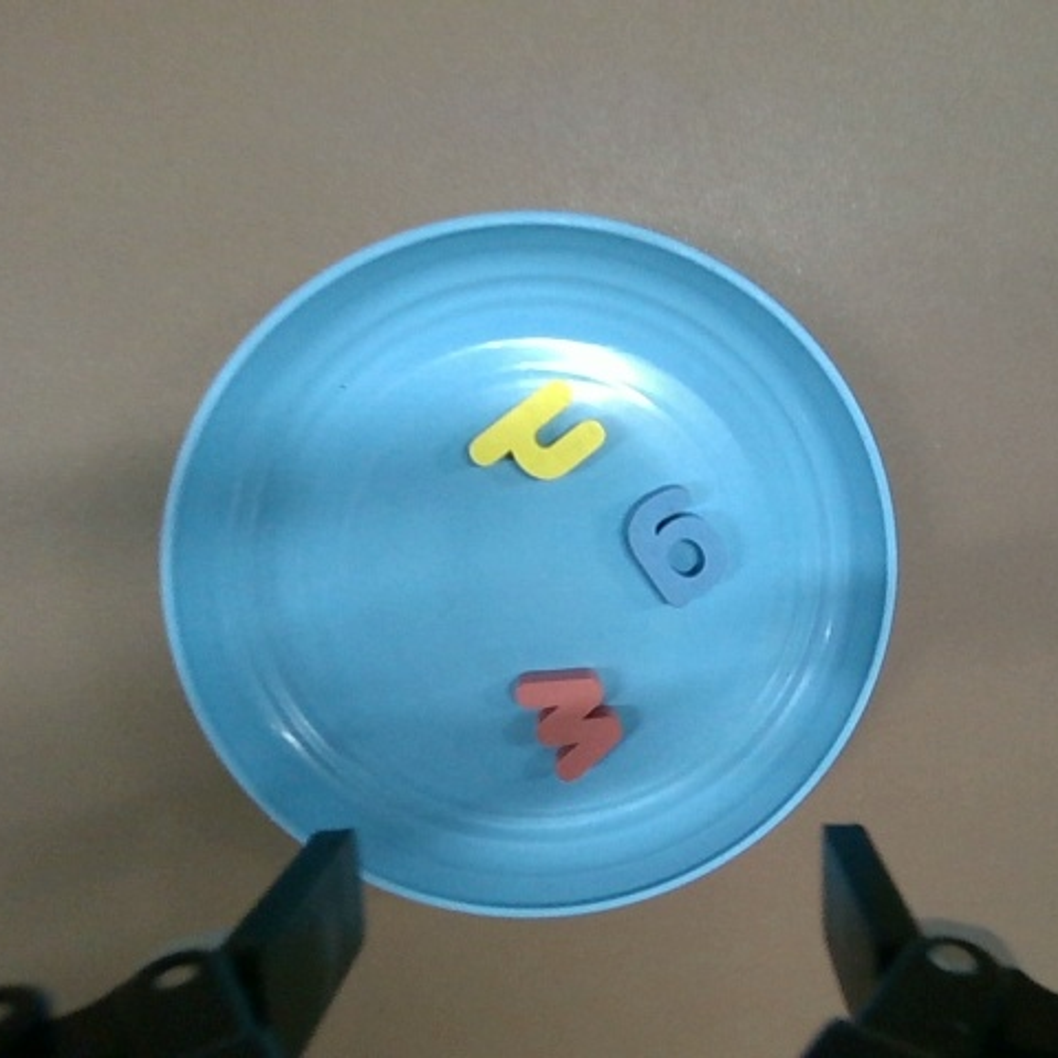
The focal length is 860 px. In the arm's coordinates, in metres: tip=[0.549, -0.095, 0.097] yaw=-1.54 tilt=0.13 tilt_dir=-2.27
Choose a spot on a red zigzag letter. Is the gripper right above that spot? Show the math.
Red zigzag letter: pixel (578, 721)
Where the gripper would land: (579, 674)
Error right in the picture ≈ 0.000 m
Error up in the picture ≈ -0.014 m
Picture right, in the arm's axes = (cos(yaw), sin(yaw)) = (cos(-1.54), sin(-1.54)) = (0.031, -1.000)
Picture up, in the arm's axes = (-sin(yaw), cos(yaw)) = (1.000, 0.031)
Move = error right × picture right + error up × picture up = 0.000 × (0.031, -1.000) + (-0.014) × (1.000, 0.031) = (-0.014, 0.000) m
New position = tip + move = (0.549, -0.095) + (-0.014, 0.000) = (0.535, -0.095) m
Length of the move = √((-0.014)² + 0.000²) = 0.014 m
Lined up (within 0.02 m)? 0.014 < 0.02, so yes
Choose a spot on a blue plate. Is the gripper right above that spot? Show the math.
Blue plate: pixel (366, 583)
Where the gripper would land: (579, 674)
Error right in the picture ≈ -0.059 m
Error up in the picture ≈ 0.030 m
Picture right, in the arm's axes = (cos(yaw), sin(yaw)) = (cos(-1.54), sin(-1.54)) = (0.031, -1.000)
Picture up, in the arm's axes = (-sin(yaw), cos(yaw)) = (1.000, 0.031)
Move = error right × picture right + error up × picture up = -0.059 × (0.031, -1.000) + 0.030 × (1.000, 0.031) = (0.028, 0.060) m
New position = tip + move = (0.549, -0.095) + (0.028, 0.060) = (0.577, -0.035) m
Length of the move = √(0.028² + 0.060²) = 0.066 m
Lined up (within 0.02 m)? 0.066 ≥ 0.02, so no
